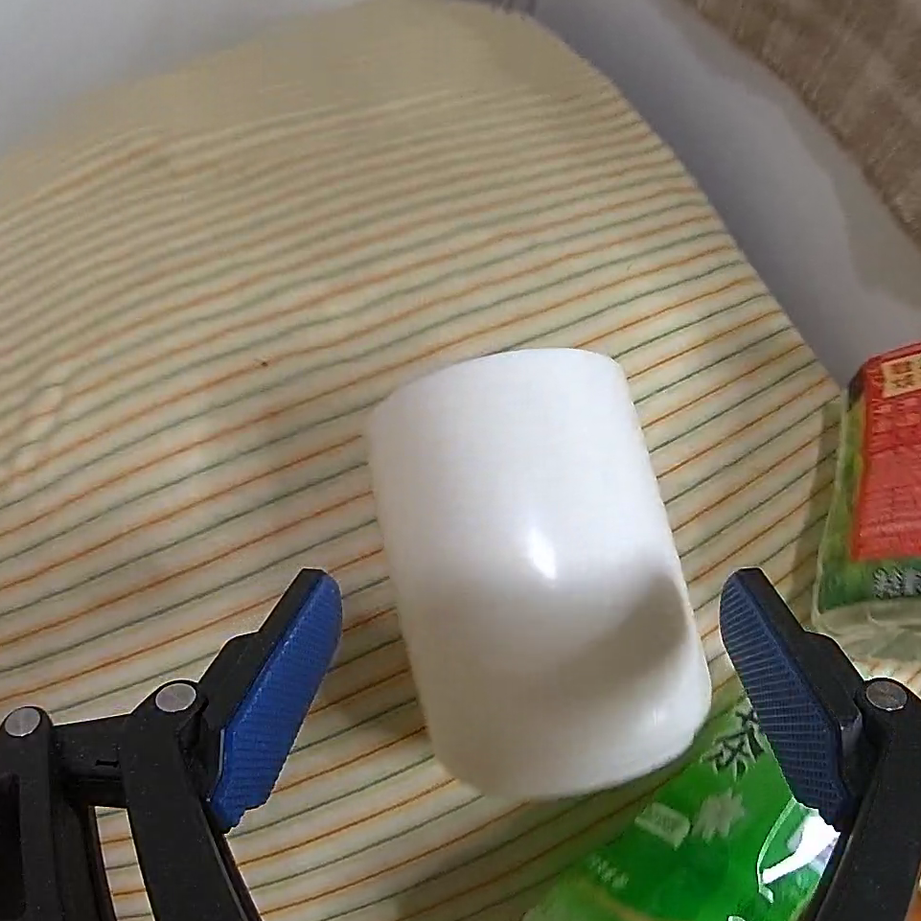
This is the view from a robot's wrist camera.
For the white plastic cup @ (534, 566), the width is 6.5 cm.
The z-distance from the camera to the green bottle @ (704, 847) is 11.2 cm.
